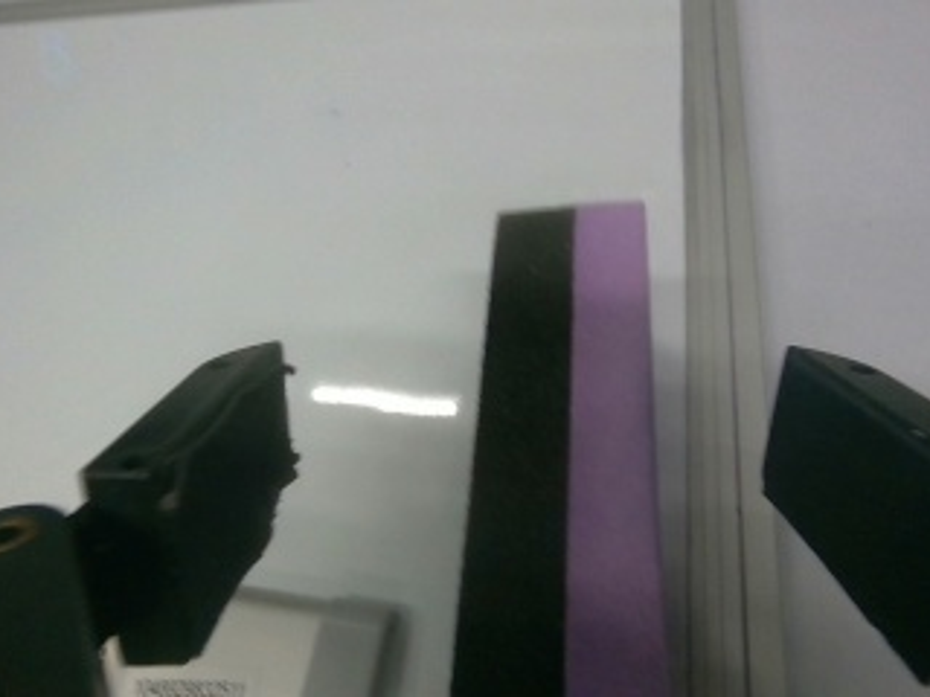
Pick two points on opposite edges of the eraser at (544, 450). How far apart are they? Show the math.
Physical size ~ 2.8 cm
Edges: (475, 450), (655, 450)
Apparent size = 655 - 475 = 180 px
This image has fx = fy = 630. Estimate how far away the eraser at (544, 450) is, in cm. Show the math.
Distance from the camera = focal length * physical size / apparent size = 630 * 2.8 / 180 = 9.8 cm
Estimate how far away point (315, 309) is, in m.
0.184
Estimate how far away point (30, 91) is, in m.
0.270
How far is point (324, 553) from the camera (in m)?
0.149
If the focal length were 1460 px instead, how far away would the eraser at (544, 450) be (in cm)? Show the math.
Distance from the camera = focal length * physical size / apparent size = 1460 * 2.8 / 180 = 22.7 cm
